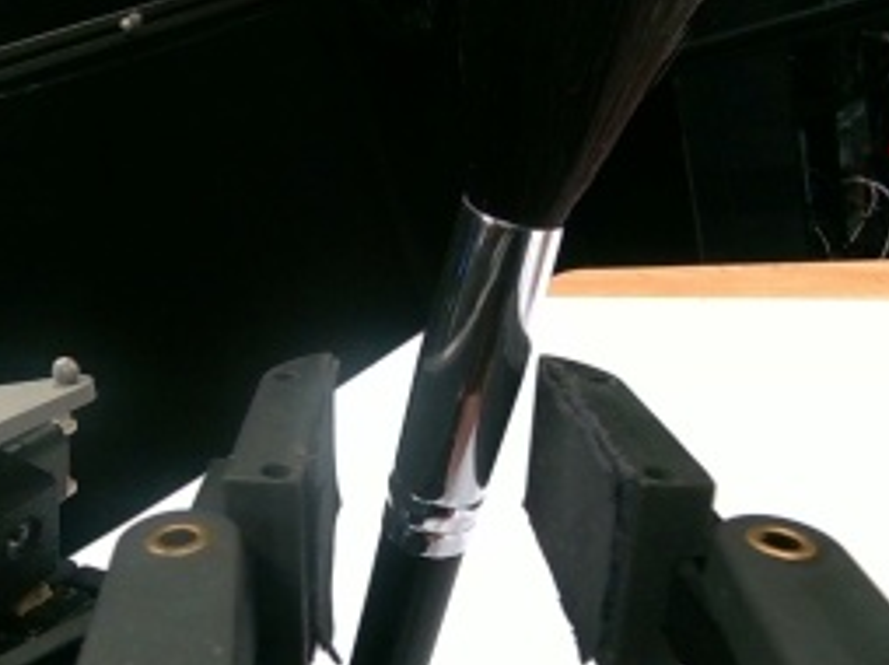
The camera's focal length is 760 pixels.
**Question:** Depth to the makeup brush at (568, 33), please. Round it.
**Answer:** About 7 cm.

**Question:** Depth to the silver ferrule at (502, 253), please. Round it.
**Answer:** About 9 cm.

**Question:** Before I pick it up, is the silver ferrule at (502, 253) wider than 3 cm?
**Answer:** No.

